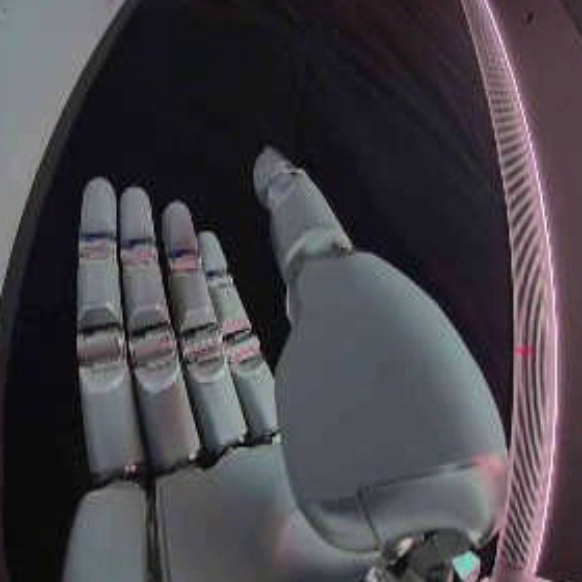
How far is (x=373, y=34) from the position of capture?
907mm

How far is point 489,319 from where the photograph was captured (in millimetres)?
955

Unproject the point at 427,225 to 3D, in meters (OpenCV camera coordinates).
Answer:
(0.455, -0.174, 0.866)

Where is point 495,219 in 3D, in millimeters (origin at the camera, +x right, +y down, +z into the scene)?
(968, -267, 1105)

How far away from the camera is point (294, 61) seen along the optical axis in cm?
69.6

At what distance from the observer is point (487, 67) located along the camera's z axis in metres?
1.326

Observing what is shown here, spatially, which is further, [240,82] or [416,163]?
[416,163]

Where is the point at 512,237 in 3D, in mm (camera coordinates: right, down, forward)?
(1076, -200, 1106)

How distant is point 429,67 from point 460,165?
0.419m

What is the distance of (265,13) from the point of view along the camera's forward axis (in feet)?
2.199

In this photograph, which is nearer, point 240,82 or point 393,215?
point 240,82

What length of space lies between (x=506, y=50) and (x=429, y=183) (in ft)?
4.365

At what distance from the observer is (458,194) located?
986mm

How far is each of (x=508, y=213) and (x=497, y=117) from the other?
514 millimetres

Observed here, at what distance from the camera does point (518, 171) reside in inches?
44.48

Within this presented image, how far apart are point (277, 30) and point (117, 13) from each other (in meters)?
0.666

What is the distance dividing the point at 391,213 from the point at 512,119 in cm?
118.0

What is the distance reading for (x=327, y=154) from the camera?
0.714m

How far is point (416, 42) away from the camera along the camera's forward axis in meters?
1.061

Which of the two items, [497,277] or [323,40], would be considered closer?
[323,40]

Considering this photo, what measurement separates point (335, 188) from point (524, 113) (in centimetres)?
139.5
